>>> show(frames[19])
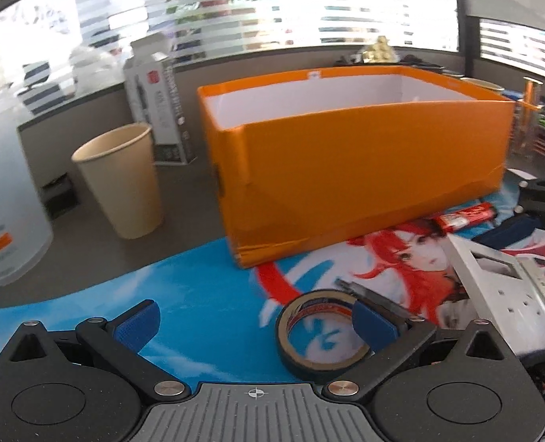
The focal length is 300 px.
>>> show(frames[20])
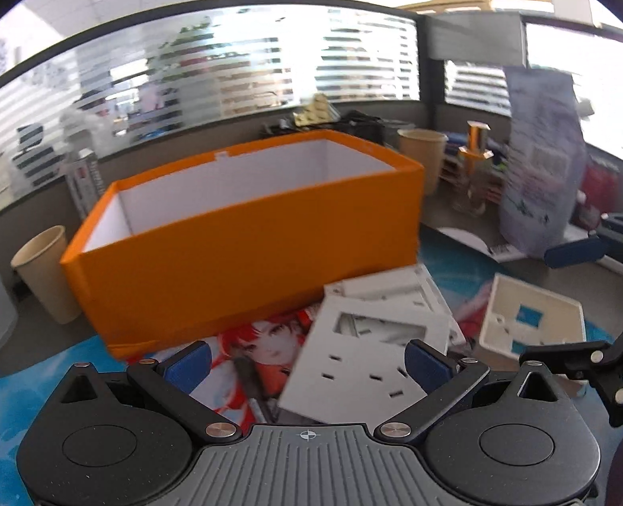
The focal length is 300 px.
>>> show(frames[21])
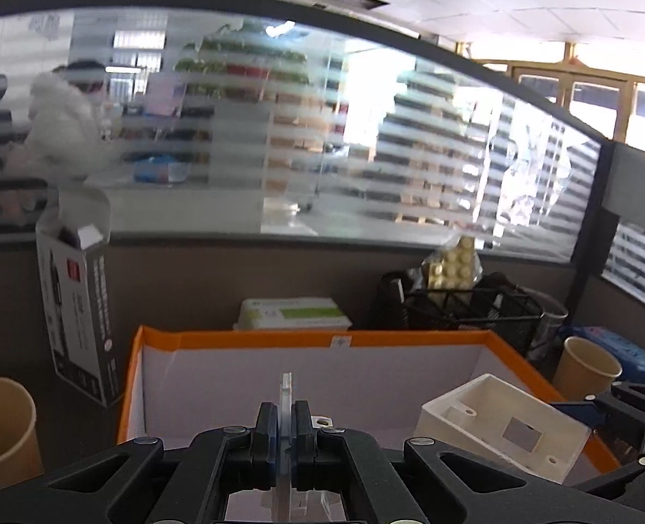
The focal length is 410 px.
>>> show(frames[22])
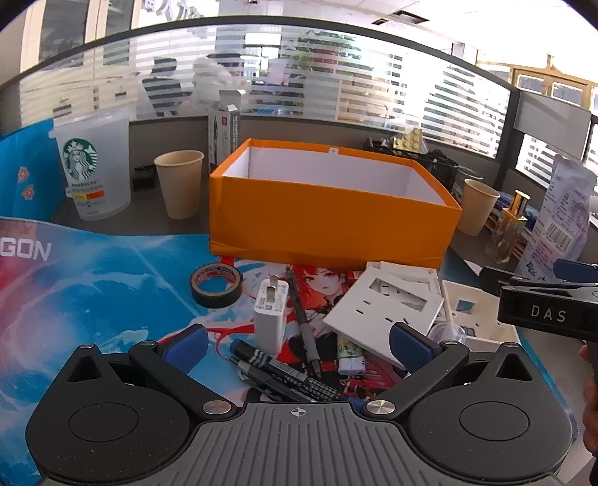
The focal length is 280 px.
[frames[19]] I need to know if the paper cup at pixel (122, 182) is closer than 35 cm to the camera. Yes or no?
Yes
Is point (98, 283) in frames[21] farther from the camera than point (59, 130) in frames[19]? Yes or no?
No
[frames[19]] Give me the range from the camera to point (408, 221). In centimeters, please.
Roughly 23.6 cm
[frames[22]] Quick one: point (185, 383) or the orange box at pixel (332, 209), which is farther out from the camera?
The orange box at pixel (332, 209)
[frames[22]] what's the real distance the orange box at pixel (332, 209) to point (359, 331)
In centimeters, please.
Roughly 13.3 cm
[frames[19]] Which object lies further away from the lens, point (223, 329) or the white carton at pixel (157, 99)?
The white carton at pixel (157, 99)
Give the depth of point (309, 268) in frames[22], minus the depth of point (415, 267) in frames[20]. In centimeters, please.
10.5 cm
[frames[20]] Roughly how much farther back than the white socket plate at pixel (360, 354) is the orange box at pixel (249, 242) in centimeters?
Roughly 3.6 cm
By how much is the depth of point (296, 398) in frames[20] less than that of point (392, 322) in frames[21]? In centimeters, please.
22.6 cm
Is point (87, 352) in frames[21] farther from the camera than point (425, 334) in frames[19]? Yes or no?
Yes
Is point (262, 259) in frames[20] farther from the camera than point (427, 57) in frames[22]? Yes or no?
No
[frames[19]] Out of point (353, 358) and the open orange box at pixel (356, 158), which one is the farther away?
The open orange box at pixel (356, 158)
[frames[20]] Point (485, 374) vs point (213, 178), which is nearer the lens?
Point (485, 374)
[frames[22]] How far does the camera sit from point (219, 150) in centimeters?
Roughly 49.9 cm
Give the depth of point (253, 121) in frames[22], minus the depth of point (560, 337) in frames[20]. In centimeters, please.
33.6 cm
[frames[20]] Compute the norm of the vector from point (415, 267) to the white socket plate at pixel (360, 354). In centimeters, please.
Roughly 9.4 cm
